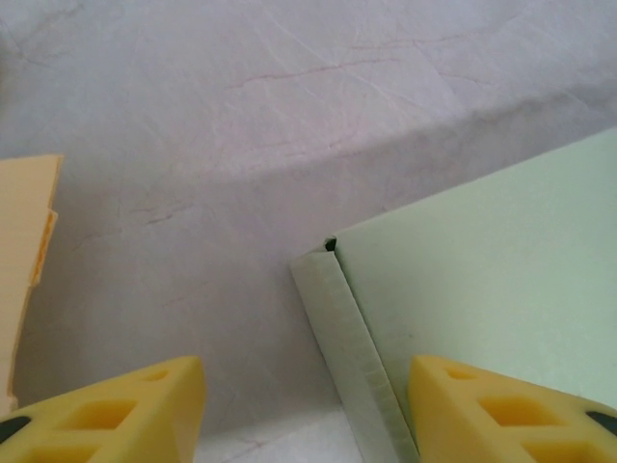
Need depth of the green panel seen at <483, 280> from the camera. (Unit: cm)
10.1

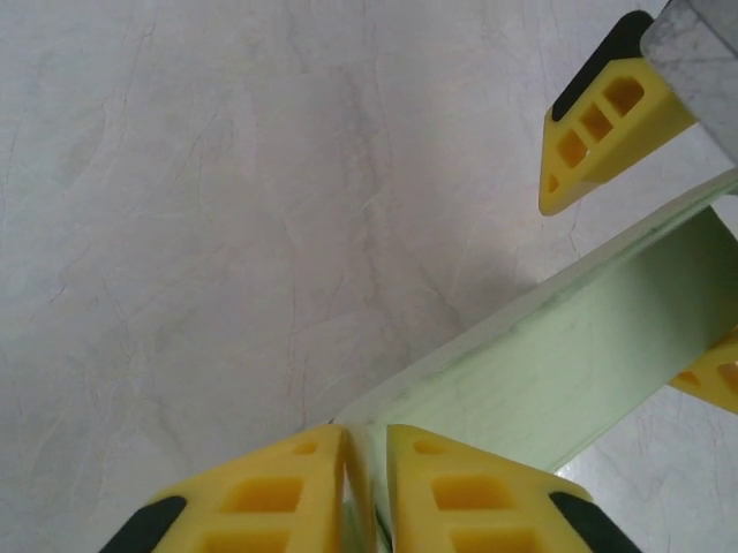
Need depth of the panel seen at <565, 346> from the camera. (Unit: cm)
11.6

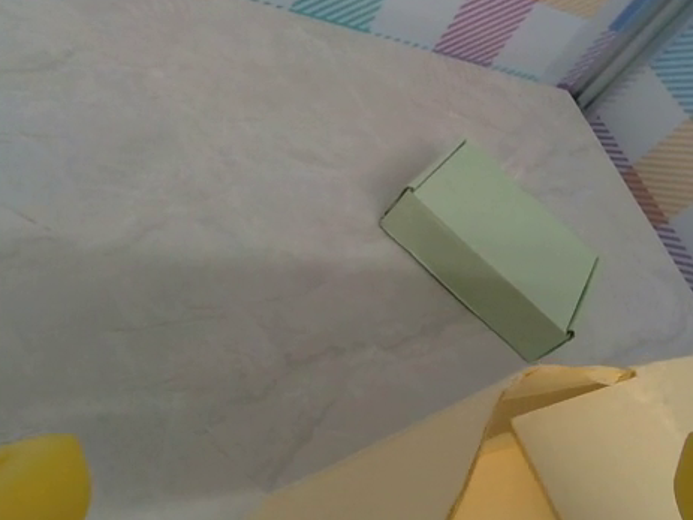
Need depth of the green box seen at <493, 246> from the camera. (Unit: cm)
40.4

